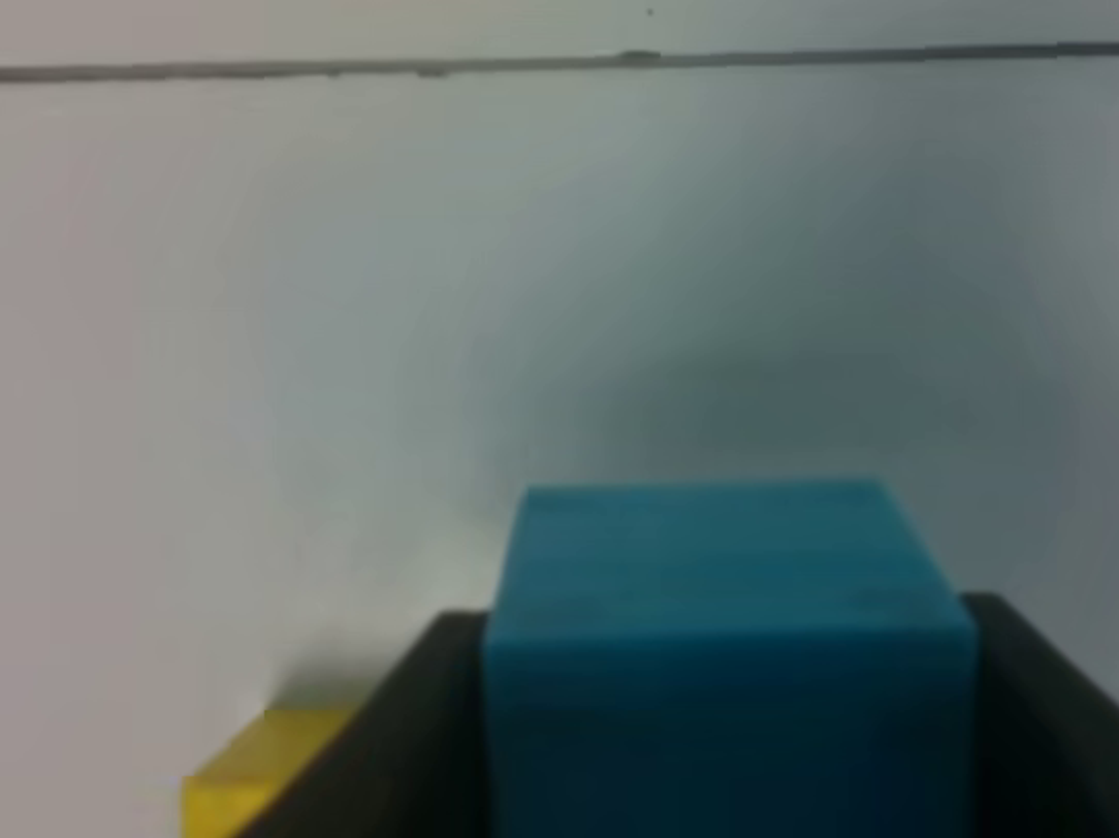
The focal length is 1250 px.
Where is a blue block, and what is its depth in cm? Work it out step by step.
Pixel: (736, 661)
Edge pixels: (484, 662), (975, 662)
Apparent size = 975 - 484 = 491 px
Actual size: about 4.1 cm
Depth = focal length * actual size / apparent size = 1250 * 4.1 / 491 = 10.4 cm
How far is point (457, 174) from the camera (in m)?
0.228
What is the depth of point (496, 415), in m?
0.227
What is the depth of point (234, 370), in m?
0.229
